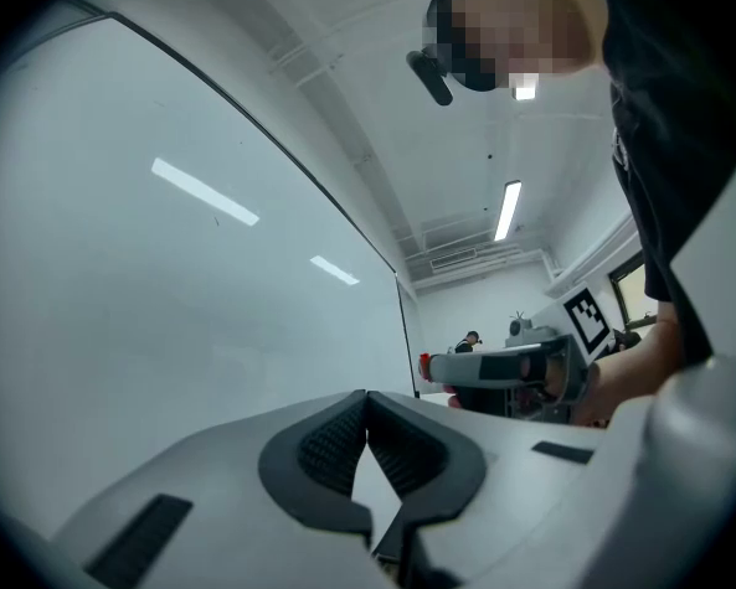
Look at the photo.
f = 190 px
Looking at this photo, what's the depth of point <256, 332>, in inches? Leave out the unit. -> 8.1
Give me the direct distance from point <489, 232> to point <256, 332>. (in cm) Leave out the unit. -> 421.3
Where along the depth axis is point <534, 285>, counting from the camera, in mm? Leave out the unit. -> 3186
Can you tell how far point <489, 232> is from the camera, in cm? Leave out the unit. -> 328.5
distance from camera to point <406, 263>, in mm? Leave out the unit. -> 3905
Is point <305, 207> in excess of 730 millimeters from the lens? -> no
